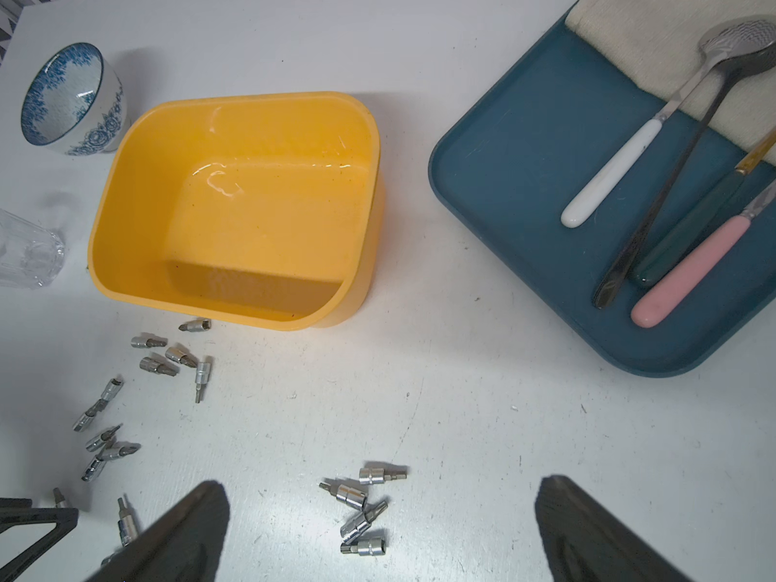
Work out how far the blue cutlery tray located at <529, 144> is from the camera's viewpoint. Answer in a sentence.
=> The depth of the blue cutlery tray located at <529, 144> is 253mm.
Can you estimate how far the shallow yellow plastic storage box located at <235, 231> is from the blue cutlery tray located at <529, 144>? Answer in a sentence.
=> A straight line from the blue cutlery tray located at <529, 144> to the shallow yellow plastic storage box located at <235, 231> would be 258mm long.
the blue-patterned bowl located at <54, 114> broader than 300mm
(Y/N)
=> N
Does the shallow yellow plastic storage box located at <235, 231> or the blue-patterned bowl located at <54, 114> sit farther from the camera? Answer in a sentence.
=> Looking at the shallow yellow plastic storage box located at <235, 231> and the blue-patterned bowl located at <54, 114>, the one further back is the blue-patterned bowl.
